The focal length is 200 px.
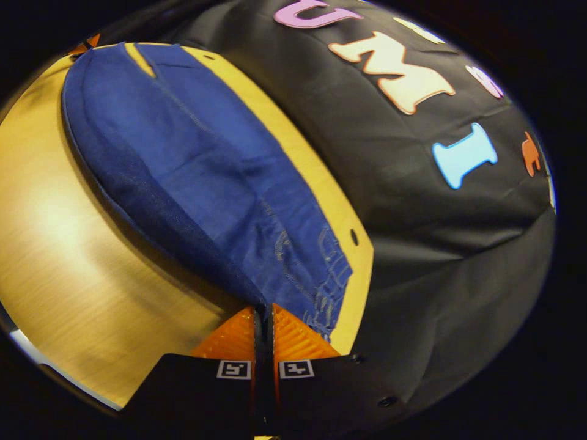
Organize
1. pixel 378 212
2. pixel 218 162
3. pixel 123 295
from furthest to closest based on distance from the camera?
1. pixel 378 212
2. pixel 218 162
3. pixel 123 295

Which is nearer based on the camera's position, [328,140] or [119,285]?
[119,285]

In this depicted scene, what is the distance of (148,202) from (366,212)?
0.656 meters

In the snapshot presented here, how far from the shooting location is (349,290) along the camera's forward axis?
389mm

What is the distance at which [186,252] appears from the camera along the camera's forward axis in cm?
12.8

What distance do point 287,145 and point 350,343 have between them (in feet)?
1.733

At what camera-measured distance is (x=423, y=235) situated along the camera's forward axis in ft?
2.024

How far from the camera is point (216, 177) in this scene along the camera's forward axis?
212 mm

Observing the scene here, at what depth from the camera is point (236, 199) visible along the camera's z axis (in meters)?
0.226

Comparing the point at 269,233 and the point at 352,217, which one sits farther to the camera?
the point at 352,217

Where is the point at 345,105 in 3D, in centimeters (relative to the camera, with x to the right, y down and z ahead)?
(17.0, -38.7, 47.8)

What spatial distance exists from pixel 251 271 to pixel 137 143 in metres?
0.201

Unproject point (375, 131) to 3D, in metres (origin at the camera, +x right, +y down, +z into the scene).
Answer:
(0.252, -0.294, 0.485)

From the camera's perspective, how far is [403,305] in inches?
25.35

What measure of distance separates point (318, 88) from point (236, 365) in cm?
66.9

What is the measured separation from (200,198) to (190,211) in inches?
0.95

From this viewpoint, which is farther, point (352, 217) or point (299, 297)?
point (352, 217)

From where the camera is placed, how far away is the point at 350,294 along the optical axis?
0.386 meters

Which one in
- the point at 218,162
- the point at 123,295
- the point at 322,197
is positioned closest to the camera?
the point at 123,295

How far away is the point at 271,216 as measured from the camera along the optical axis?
0.269 m

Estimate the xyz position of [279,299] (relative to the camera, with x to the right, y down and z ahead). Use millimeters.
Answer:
(-14, 107, 215)

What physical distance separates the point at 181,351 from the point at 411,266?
851 mm

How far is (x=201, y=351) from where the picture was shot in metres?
0.070
